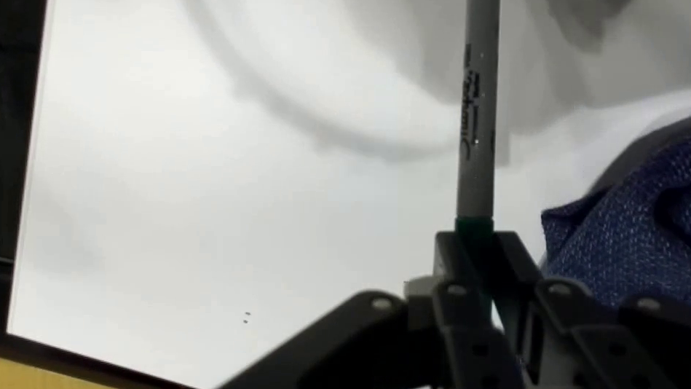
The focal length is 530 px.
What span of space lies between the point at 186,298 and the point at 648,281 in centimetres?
28.8

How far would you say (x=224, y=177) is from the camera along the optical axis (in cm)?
29.8

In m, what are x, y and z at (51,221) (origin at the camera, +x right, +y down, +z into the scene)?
(-0.176, 0.016, 0.333)

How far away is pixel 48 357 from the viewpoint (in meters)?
0.449

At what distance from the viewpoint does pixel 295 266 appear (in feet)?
1.131

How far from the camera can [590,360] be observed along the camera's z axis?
91mm

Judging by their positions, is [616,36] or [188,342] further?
[188,342]

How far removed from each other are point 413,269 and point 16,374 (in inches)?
14.14

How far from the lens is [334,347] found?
0.342 ft

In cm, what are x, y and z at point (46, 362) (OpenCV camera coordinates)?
(-24.6, 13.9, 45.4)

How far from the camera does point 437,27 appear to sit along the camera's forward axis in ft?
0.759

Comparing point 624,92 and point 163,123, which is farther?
point 163,123

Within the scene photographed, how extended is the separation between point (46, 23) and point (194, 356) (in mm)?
272

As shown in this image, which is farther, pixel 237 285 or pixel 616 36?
pixel 237 285

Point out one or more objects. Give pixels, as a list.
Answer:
- pen (478, 112)

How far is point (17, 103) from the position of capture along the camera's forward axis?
1158 mm

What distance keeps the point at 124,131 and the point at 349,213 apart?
126 millimetres

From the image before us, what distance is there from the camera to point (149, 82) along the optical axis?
26.2 centimetres
